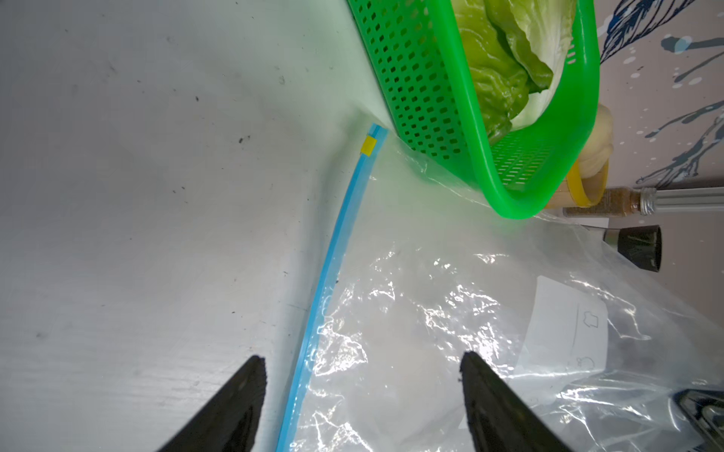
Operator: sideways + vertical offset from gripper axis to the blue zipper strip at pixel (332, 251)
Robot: 2.2 cm to the left and 2.1 cm down
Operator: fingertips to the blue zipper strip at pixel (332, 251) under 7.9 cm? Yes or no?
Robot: No
